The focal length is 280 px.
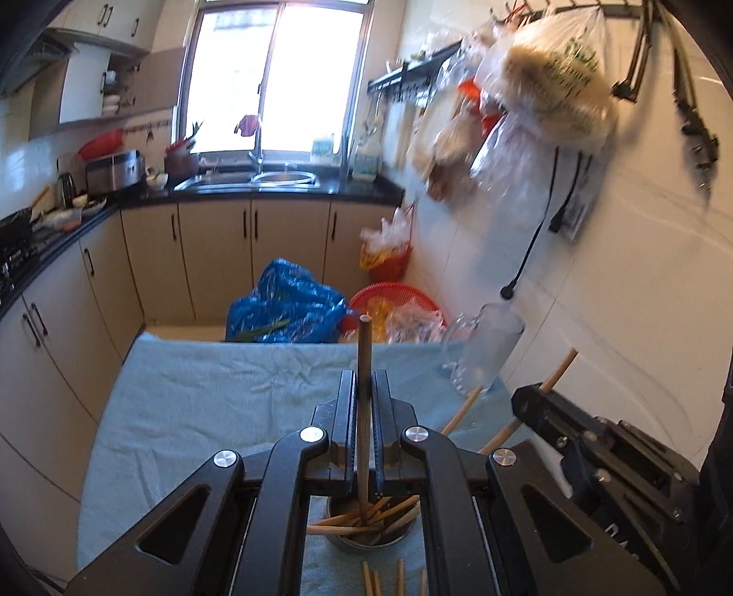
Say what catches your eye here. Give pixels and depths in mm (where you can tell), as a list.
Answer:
- grey cup [367,543]
- wooden chopstick [364,390]: 113 mm

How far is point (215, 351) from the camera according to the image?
43.6cm

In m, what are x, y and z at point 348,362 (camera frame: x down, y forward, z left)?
(0.098, 0.479, 0.028)

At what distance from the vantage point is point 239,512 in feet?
0.18

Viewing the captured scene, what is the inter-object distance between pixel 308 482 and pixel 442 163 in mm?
862

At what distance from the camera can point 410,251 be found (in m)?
1.20

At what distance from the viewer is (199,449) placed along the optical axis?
290mm

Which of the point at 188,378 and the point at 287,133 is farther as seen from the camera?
the point at 287,133

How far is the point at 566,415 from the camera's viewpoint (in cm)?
9.7

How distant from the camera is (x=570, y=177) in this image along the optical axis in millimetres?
414

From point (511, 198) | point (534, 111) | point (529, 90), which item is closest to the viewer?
point (529, 90)

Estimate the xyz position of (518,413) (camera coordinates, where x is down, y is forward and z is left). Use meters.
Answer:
(0.055, 0.120, -0.078)

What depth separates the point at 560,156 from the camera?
1.383 ft

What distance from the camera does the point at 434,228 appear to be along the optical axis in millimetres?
1001

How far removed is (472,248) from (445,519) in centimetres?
83.1

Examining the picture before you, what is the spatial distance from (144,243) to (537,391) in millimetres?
1566

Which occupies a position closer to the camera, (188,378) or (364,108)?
(188,378)

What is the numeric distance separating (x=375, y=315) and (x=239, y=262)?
2.594ft
